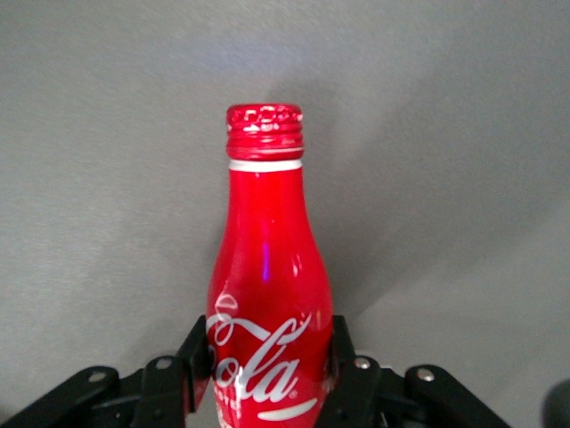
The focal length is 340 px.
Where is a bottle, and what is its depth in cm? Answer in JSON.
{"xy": [270, 302], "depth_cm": 11.1}
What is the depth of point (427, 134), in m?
0.155
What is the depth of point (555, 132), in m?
0.159
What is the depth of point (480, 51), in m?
0.148
